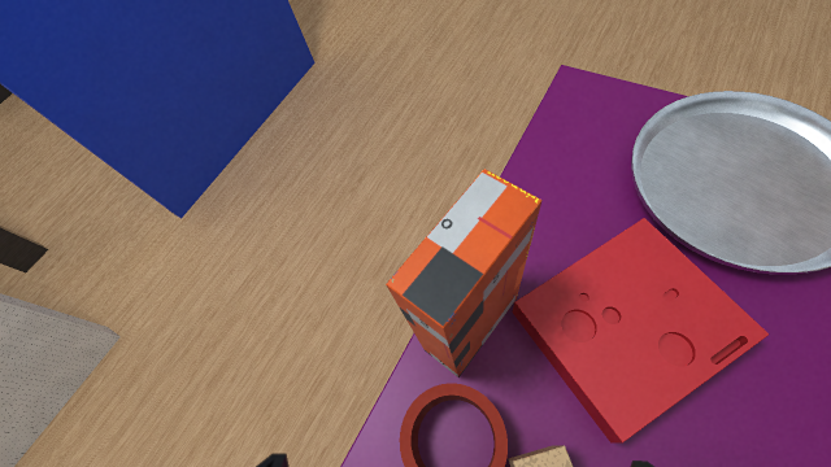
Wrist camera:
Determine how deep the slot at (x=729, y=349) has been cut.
Roughly 12 millimeters.

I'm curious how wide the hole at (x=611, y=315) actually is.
Roughly 18 millimeters.

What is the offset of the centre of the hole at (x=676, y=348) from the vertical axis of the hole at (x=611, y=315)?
Roughly 62 millimeters.

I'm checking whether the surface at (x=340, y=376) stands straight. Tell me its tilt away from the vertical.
Roughly 90 degrees.

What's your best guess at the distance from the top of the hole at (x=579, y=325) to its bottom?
Roughly 7 millimeters.

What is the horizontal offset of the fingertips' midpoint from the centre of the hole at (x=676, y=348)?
Roughly 215 millimeters.

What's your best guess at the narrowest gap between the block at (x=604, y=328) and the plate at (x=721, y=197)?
Roughly 16 millimeters.

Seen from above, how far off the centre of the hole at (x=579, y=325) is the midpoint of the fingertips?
Roughly 158 millimeters.

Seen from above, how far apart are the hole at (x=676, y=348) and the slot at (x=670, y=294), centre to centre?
Roughly 54 millimeters.

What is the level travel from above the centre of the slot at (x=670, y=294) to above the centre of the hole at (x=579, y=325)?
Roughly 97 millimeters.

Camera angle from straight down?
Roughly 28 degrees.

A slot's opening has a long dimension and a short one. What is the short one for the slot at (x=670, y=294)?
Roughly 9 millimeters.

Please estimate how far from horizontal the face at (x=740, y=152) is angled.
Roughly 0 degrees.

